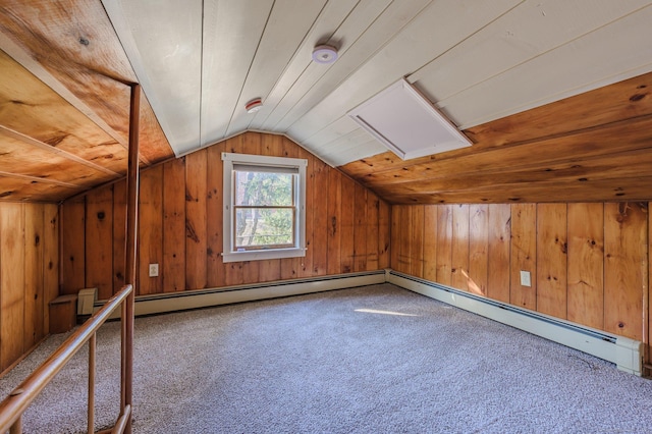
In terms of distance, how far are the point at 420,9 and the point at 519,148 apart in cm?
113

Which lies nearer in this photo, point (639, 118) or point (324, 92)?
point (639, 118)

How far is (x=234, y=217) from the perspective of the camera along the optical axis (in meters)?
3.18

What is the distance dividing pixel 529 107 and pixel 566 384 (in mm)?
1604

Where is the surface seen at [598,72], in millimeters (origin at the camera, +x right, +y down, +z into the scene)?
(1122, -593, 1198)

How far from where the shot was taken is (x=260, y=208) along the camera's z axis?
330 cm

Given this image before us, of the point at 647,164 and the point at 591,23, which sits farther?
the point at 647,164

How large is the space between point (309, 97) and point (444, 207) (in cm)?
205

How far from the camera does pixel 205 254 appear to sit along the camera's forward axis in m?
3.00

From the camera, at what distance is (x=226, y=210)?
308 centimetres

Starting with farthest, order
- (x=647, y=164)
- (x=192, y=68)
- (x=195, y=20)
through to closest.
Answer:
(x=647, y=164)
(x=192, y=68)
(x=195, y=20)

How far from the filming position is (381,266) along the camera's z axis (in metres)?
4.04

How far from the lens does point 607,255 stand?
81.2 inches

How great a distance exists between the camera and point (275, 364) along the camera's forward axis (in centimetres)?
192

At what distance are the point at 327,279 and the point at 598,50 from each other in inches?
121

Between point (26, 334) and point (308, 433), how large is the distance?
2.08m

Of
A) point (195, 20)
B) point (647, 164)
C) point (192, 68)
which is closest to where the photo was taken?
point (195, 20)

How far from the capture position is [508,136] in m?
1.76

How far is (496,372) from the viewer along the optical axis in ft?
6.00

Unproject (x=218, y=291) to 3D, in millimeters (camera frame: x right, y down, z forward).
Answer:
(-1123, 782, 3041)

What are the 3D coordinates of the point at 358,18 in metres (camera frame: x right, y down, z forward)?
(0.14, -0.84, 1.24)

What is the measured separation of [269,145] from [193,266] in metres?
1.52

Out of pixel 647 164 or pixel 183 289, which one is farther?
pixel 183 289
